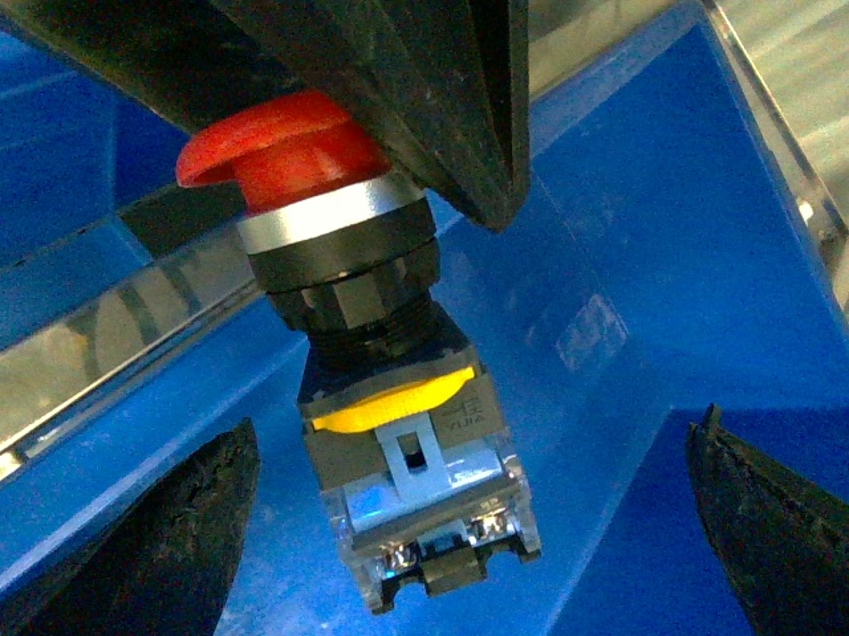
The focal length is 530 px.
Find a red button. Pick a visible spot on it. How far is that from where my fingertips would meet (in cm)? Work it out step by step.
Where the fingertips would meet: pixel (466, 443), depth: about 10.0 cm
Red button: pixel (293, 149), depth: about 7.2 cm
Forward = object depth - fingertip depth = 7.2 - 10.0 = -2.8 cm
Right of the fingertips: about -2.6 cm
Down from the fingertips: about -4.7 cm
Straight-line distance = sqrt(forward^2 + right^2 + down^2) = sqrt((-2.8)^2 + (-2.6)^2 + (-4.7)^2) = 6.1 cm
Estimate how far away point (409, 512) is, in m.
0.090
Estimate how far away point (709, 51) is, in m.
0.338
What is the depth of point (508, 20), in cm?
7.0
